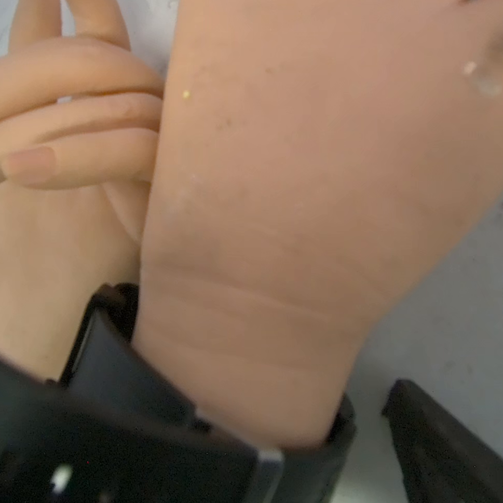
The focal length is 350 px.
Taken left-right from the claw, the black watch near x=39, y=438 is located 24 millimetres to the left.
